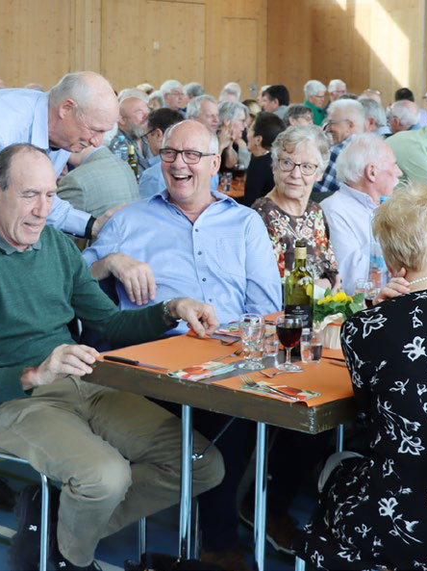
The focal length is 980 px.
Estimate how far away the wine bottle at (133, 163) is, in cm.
687.9
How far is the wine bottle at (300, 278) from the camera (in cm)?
295.5
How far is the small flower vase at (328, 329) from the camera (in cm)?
284.6
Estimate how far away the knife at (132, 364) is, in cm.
256.1
